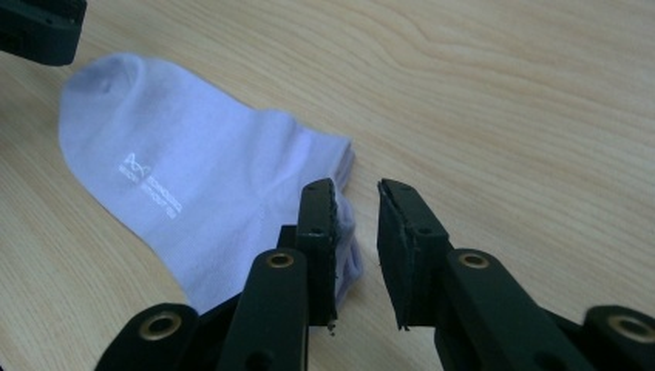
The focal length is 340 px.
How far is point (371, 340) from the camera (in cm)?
12.6
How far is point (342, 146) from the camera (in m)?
0.145
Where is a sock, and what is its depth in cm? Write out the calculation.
Pixel: (196, 166)
Edges: (173, 272), (244, 106)
Size in pixels = √((244 − 173)² + (272 − 106)²) = 181 px
True size ≈ 8.8 cm
Depth = focal length × true size ÷ size in pixels = 340 × 8.8 ÷ 181 = 16.5 cm
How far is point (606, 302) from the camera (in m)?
0.124
